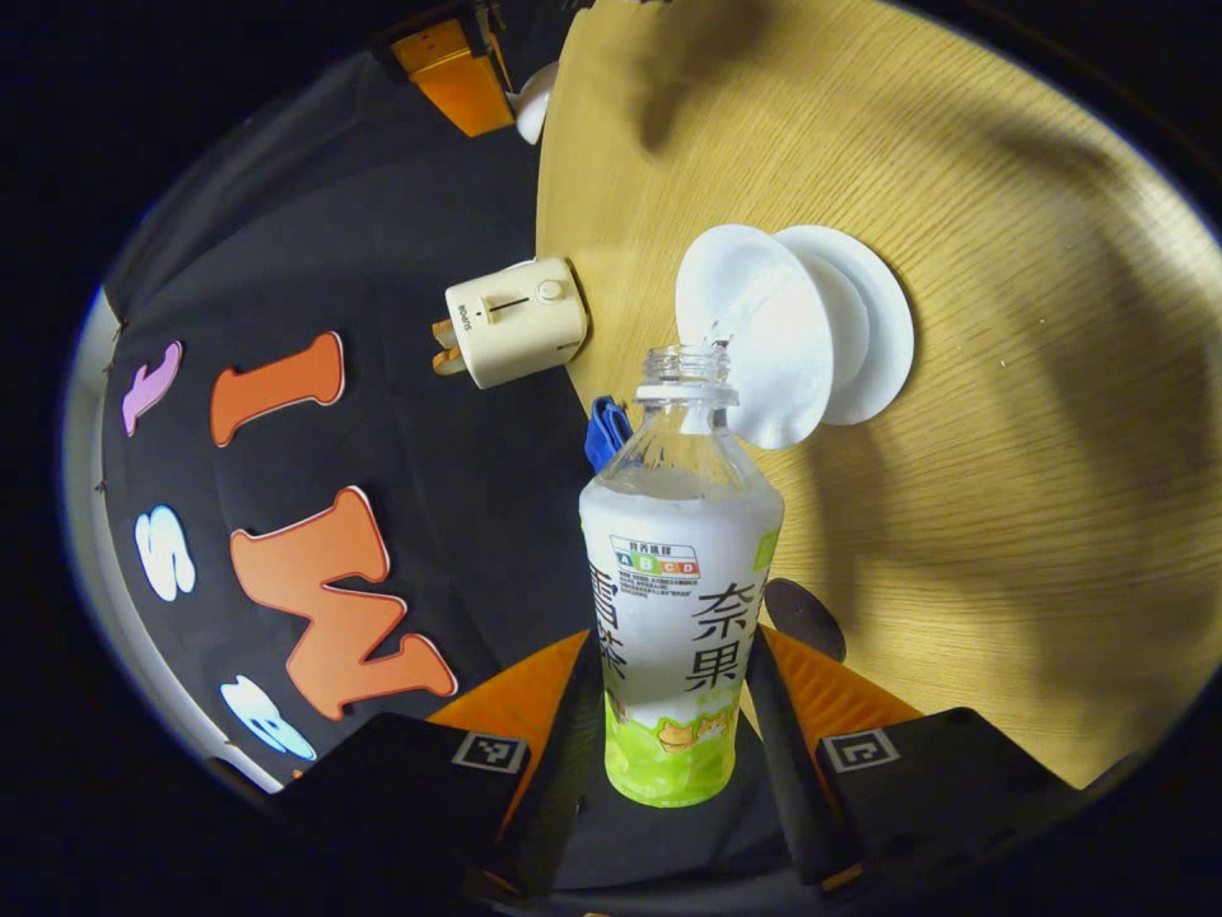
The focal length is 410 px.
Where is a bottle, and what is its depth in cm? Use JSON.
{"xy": [677, 504], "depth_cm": 9.7}
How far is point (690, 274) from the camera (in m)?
0.147
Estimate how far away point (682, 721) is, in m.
0.109
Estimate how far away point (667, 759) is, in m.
0.113
